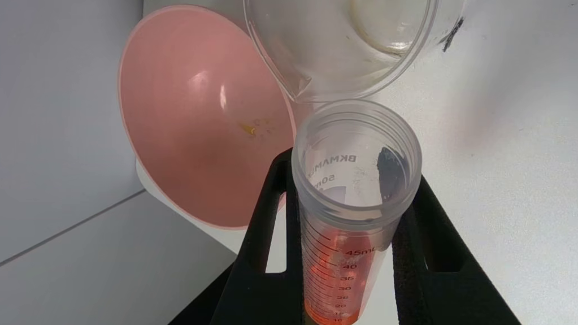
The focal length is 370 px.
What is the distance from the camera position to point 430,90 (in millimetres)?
235

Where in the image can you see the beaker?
(343,34)

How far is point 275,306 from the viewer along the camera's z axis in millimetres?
72

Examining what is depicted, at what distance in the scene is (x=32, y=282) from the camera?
0.372 meters

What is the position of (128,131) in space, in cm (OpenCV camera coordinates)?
(-12.0, -2.3, 28.2)

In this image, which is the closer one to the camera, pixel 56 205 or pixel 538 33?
pixel 538 33

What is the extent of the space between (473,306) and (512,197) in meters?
0.200

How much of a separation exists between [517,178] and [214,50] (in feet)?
0.757

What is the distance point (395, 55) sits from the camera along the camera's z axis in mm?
235

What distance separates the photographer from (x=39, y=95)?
0.291m

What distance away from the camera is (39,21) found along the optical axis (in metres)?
0.266

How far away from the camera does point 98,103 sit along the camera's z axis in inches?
13.37

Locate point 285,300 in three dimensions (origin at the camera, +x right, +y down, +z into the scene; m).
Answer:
(-0.001, 0.028, 0.073)

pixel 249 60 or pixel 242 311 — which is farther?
pixel 249 60

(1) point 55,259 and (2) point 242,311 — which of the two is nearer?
(2) point 242,311

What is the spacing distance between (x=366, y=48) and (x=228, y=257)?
0.716 m

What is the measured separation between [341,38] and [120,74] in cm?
15.5

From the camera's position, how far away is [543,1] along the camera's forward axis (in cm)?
18.8
